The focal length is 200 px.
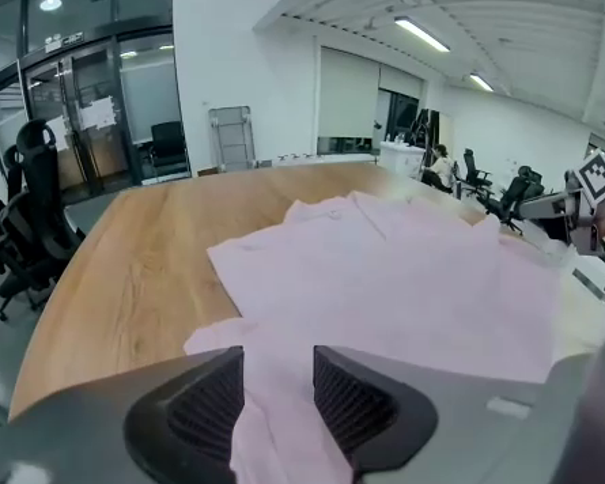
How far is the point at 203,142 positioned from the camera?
9.317 ft

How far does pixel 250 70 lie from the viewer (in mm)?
2622

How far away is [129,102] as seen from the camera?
218.8 centimetres

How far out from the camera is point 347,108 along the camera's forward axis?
154.31 inches

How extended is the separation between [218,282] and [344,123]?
15.566ft

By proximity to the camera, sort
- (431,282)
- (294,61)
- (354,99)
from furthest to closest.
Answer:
(354,99)
(294,61)
(431,282)

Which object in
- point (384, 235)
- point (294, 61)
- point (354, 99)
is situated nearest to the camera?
point (384, 235)

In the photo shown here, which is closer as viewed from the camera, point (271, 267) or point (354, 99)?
point (271, 267)

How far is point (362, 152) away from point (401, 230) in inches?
197.38

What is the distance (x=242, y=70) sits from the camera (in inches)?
100.98

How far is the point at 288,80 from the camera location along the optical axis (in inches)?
117.86

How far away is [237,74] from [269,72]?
0.543m

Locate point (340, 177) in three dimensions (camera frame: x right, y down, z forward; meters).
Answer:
(0.125, -0.209, 0.653)

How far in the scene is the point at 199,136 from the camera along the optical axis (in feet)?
9.100

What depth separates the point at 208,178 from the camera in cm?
60.0

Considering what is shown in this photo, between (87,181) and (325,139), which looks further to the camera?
(325,139)

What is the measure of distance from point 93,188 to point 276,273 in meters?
4.229

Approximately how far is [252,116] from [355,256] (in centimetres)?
354.8

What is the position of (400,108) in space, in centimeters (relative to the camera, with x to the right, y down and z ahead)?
(254.6, -336.5, 453.7)

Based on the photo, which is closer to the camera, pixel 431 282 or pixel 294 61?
pixel 431 282

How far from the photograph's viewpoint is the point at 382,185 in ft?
2.018

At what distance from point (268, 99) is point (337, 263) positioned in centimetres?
368.0

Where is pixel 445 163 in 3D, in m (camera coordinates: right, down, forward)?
(2.751, -1.486, 3.479)
